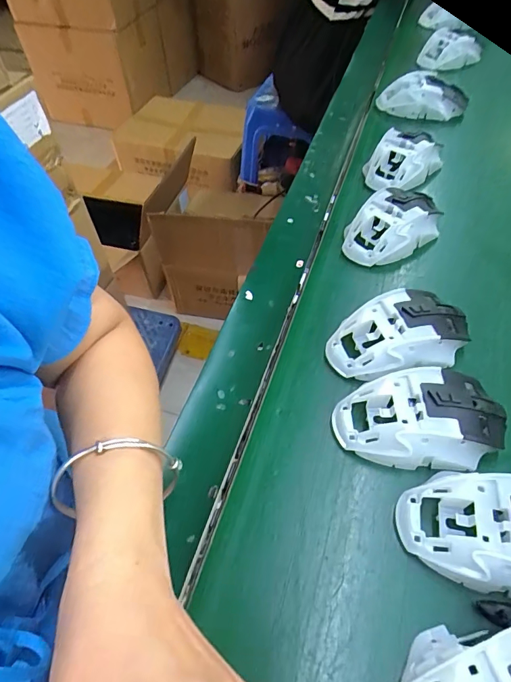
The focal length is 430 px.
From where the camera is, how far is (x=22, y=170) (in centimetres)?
19.8

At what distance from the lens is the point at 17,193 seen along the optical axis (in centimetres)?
20.0

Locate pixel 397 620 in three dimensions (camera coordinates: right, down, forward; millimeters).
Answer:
(81, 160, 245)

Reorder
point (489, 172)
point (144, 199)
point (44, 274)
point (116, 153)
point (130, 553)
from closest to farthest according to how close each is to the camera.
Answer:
1. point (130, 553)
2. point (44, 274)
3. point (489, 172)
4. point (144, 199)
5. point (116, 153)

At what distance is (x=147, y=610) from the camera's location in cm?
16.4

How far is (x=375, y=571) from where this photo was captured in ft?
0.86

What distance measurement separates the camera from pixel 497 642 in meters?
0.21

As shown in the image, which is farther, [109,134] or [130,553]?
[109,134]

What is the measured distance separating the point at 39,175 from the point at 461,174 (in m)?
0.49

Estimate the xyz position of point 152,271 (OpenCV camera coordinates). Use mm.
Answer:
(-291, -195, 1212)

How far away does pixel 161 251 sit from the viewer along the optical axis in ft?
3.71

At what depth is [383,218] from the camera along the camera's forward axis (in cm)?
40.9

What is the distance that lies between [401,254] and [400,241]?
1.3cm

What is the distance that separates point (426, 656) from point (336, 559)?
0.06 m

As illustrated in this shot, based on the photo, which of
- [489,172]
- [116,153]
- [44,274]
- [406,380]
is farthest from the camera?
[116,153]

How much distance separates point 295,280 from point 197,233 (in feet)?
2.27

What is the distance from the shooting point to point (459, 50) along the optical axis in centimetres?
65.0

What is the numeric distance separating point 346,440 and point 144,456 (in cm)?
14.3

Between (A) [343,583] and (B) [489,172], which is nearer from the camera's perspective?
(A) [343,583]

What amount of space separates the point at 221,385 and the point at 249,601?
0.15m

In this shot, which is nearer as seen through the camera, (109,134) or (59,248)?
(59,248)

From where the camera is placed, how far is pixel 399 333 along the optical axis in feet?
1.07

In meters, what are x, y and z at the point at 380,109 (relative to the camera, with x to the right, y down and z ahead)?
(0.166, -0.308, 0.573)
